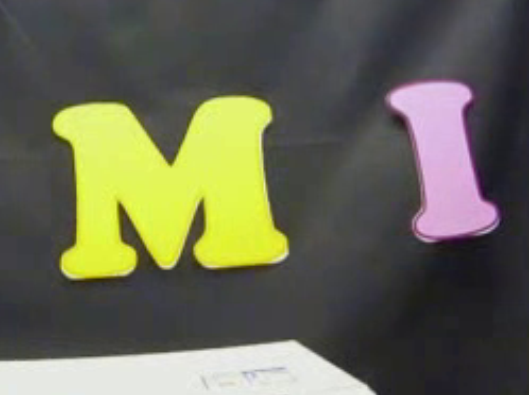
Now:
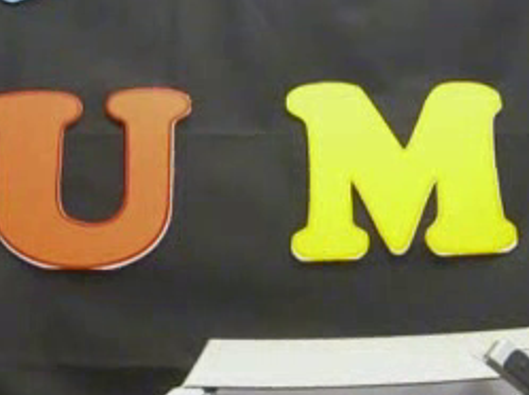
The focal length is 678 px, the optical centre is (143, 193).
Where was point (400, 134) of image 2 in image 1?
[167, 151]
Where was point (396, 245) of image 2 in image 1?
[164, 260]
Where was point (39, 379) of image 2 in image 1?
out of view
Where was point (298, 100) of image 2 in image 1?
[65, 122]
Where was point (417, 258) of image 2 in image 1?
[186, 271]
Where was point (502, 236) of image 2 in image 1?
[273, 247]
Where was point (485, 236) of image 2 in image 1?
[255, 248]
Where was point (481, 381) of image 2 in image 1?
out of view
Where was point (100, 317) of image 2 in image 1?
out of view
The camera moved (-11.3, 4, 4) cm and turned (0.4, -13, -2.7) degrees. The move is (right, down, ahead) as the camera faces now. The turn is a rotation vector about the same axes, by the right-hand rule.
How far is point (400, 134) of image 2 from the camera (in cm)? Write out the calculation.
In image 1: (167, 151)
Lens distortion: too large to triangulate
Depth ≈ 94.0 cm
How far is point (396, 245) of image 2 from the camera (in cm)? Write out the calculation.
In image 1: (164, 260)
Lens distortion: too large to triangulate
Depth ≈ 90.7 cm
